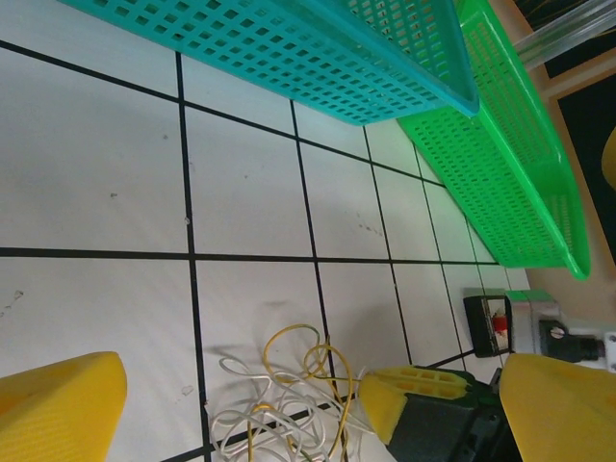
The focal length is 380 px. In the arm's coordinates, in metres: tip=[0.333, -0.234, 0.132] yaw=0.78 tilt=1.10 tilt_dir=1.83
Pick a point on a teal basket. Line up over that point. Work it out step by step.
Teal basket: pixel (364, 62)
Spot straight below the gripper: (123, 385)
Offset right in the picture ≈ 0.082 m
Offset up in the picture ≈ 0.196 m
Picture right, in the arm's axes = (cos(yaw), sin(yaw)) = (cos(0.78), sin(0.78)) = (0.711, 0.703)
Picture up, in the arm's axes = (-sin(yaw), cos(yaw)) = (-0.703, 0.711)
Move = offset right · picture right + offset up · picture up = 0.082 · (0.711, 0.703) + 0.196 · (-0.703, 0.711) = (-0.079, 0.197) m
New position = tip + move = (0.333, -0.234) + (-0.079, 0.197) = (0.254, -0.037) m
Distance to move = √((-0.079)² + 0.197²) = 0.212 m
Lined up before moving (within 0.02 m)? 0.212 ≥ 0.02, so no
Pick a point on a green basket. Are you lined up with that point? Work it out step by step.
Green basket: pixel (499, 159)
Spot straight below the gripper: (123, 385)
Offset right in the picture ≈ 0.309 m
Offset up in the picture ≈ 0.230 m
Picture right, in the arm's axes = (cos(yaw), sin(yaw)) = (cos(0.78), sin(0.78)) = (0.711, 0.703)
Picture up, in the arm's axes = (-sin(yaw), cos(yaw)) = (-0.703, 0.711)
Move = offset right · picture right + offset up · picture up = 0.309 · (0.711, 0.703) + 0.230 · (-0.703, 0.711) = (0.058, 0.381) m
New position = tip + move = (0.333, -0.234) + (0.058, 0.381) = (0.391, 0.147) m
Distance to move = √(0.058² + 0.381²) = 0.385 m
Lined up (within 0.02 m)? 0.385 ≥ 0.02, so no
